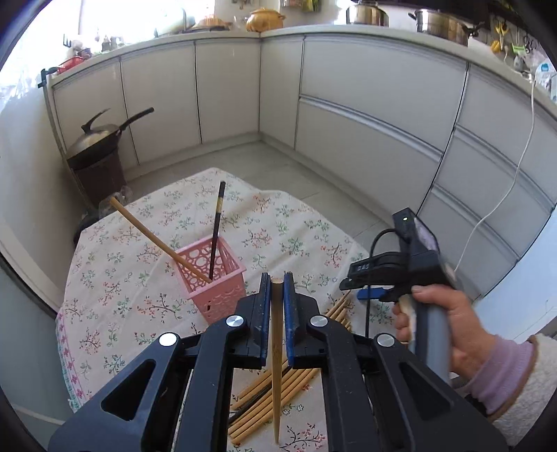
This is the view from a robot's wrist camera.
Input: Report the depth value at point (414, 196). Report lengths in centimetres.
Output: 66.5 centimetres.
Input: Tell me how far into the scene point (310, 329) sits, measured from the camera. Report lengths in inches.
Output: Maybe 2.9 inches.
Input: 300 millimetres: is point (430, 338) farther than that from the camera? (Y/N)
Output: N
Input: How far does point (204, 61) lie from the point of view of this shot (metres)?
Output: It's 0.850 metres away.
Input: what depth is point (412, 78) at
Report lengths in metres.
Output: I'd say 0.462 metres.
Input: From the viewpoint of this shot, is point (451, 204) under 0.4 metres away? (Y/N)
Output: N
